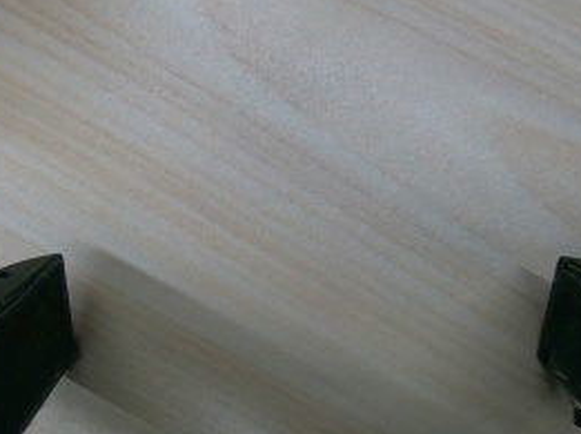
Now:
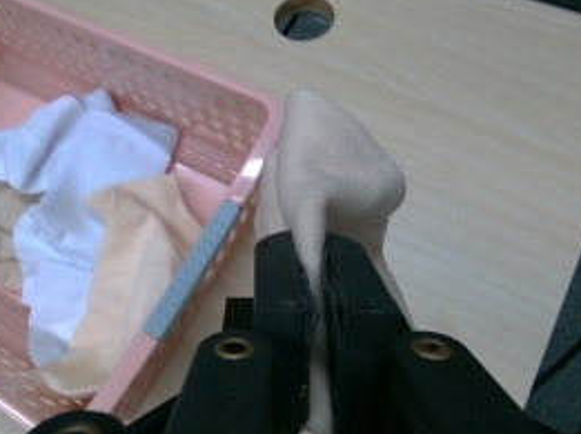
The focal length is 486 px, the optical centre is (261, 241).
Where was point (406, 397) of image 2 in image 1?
on the gripper
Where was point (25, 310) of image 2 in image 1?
out of view
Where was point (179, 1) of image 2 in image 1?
out of view
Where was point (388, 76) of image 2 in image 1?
out of view
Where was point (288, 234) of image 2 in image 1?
moved
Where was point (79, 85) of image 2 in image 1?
out of view
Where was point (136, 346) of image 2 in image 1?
out of view
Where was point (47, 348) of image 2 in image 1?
out of view
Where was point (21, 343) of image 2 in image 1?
out of view
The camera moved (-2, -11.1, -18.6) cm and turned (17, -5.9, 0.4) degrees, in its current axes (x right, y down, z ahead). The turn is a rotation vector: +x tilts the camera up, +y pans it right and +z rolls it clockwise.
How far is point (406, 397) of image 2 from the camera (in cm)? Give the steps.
Match in image 1: it moves with the camera, so can't triangulate
Depth by eye ≈ 6.5 cm
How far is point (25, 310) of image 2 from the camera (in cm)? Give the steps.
Match in image 1: out of view, so can't triangulate
Depth by eye ≈ 33.0 cm
